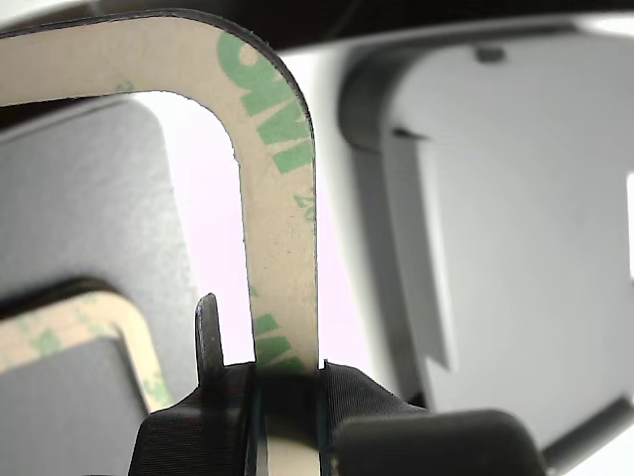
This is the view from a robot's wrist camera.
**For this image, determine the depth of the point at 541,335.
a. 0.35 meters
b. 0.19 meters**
a. 0.35 meters

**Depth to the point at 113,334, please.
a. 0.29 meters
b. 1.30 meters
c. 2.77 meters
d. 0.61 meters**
a. 0.29 meters

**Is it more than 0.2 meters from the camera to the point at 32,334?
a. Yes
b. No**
a. Yes

